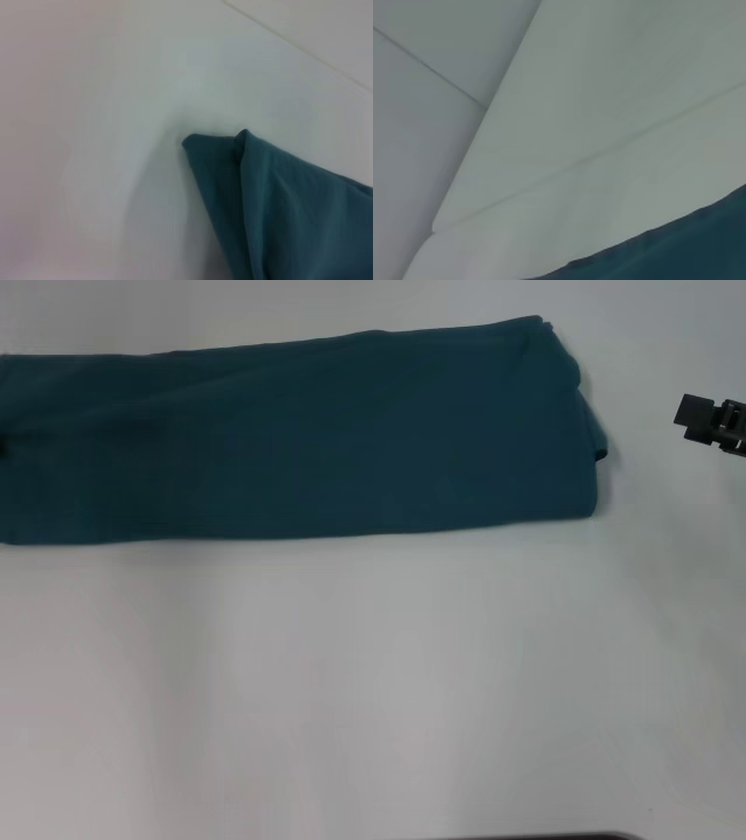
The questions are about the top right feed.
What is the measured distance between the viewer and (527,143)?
0.923 m

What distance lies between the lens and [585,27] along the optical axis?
0.988m

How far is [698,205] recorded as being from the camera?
1.832 feet

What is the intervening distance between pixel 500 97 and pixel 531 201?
13.10 inches

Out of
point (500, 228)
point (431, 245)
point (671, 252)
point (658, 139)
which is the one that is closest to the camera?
point (671, 252)

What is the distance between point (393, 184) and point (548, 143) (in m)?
0.271

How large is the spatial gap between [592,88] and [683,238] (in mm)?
336

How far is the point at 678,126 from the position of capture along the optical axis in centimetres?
64.6

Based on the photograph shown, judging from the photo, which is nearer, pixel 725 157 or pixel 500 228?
pixel 725 157

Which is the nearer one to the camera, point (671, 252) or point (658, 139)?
point (671, 252)

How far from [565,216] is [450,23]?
19.47 inches

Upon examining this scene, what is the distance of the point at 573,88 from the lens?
0.903 m

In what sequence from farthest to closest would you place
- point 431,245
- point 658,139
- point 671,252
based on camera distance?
point 431,245, point 658,139, point 671,252

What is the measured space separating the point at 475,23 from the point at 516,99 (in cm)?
16.3

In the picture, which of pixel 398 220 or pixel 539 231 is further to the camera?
pixel 398 220

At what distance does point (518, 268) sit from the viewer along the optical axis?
0.749 m

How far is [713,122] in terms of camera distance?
604 mm

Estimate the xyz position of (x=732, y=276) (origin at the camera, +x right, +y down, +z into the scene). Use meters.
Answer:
(0.094, 0.073, 0.477)

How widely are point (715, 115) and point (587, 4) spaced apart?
1.505ft

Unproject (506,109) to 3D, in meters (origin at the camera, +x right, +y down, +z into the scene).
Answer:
(-0.066, -0.038, 1.069)

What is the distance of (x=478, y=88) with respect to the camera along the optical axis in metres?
1.144

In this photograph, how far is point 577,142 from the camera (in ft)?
2.633

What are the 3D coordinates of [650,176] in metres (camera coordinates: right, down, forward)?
(0.067, 0.026, 0.638)
